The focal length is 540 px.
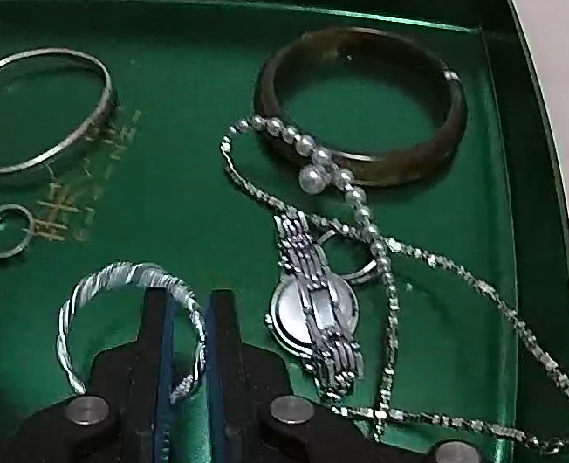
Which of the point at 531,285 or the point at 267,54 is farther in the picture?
the point at 267,54

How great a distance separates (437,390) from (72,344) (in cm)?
10.0

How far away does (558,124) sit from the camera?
0.19 m

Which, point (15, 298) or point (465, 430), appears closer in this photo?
point (465, 430)

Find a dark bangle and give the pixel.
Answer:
(359, 110)

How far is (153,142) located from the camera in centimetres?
18.3

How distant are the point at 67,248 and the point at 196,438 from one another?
2.84 inches

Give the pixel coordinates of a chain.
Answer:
(510, 318)

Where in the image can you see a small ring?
(4, 231)

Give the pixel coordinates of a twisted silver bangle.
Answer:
(103, 281)

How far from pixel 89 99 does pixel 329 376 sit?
0.14m

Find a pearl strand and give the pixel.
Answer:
[313, 181]

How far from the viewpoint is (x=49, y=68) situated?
20.7 cm

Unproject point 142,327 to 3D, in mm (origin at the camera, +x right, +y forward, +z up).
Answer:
(-28, 105, -20)

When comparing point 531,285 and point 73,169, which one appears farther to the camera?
point 73,169

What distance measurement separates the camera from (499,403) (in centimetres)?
13.3

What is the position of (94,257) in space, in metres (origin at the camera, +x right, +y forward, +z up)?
(-0.057, 0.157, -0.009)

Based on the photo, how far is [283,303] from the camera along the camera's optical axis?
0.14 m

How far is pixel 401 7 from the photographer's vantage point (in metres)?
0.22

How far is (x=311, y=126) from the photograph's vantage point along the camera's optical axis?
7.34 inches

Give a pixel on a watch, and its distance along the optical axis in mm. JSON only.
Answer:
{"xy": [313, 311], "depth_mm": 137}

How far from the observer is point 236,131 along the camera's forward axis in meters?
0.17

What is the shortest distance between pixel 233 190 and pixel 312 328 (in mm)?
58
